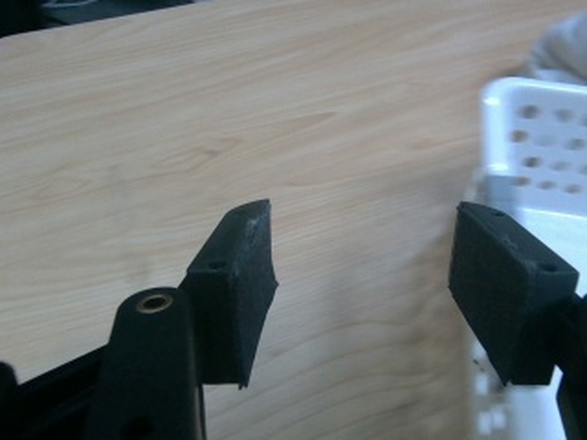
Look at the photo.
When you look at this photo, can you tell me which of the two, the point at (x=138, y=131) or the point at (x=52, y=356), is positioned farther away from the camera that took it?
It would be the point at (x=138, y=131).
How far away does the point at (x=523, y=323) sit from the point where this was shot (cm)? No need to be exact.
Around 7 cm.
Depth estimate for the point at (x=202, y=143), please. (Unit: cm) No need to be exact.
Roughly 28 cm from the viewpoint.
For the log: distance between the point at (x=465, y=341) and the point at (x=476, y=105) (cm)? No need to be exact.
Roughly 19 cm.
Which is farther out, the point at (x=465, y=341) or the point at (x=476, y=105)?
The point at (x=476, y=105).
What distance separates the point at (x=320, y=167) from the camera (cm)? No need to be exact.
Depth: 26 cm.
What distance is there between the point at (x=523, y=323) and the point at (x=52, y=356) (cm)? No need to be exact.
Best guess: 21 cm.
